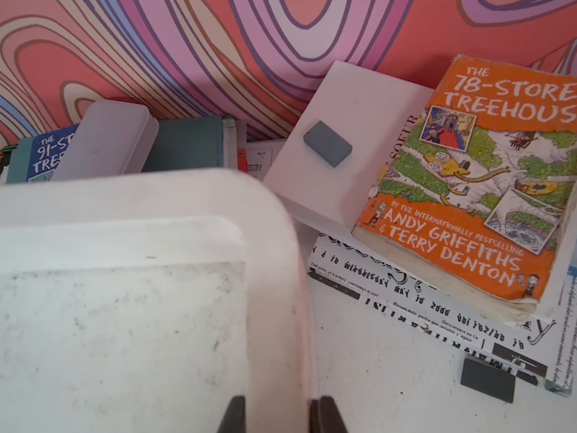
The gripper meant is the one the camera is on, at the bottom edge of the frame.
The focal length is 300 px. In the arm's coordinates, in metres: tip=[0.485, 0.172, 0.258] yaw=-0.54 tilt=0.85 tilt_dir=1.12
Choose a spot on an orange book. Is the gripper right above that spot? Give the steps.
Orange book: pixel (486, 184)
Going straight down, the gripper lands at: (289, 415)
Error right in the picture ≈ 0.144 m
Error up in the picture ≈ 0.140 m
Picture right, in the arm's axes = (cos(yaw), sin(yaw)) = (cos(-0.54), sin(-0.54)) = (0.858, -0.514)
Picture up, in the arm's axes = (-sin(yaw), cos(yaw)) = (0.514, 0.858)
Move = error right · picture right + error up · picture up = 0.144 · (0.858, -0.514) + 0.140 · (0.514, 0.858) = (0.196, 0.046) m
Goal = tip + move = (0.485, 0.172) + (0.196, 0.046) = (0.681, 0.218) m
Distance to move = √(0.196² + 0.046²) = 0.201 m
Lined up (within 0.02 m)? 0.201 ≥ 0.02, so no
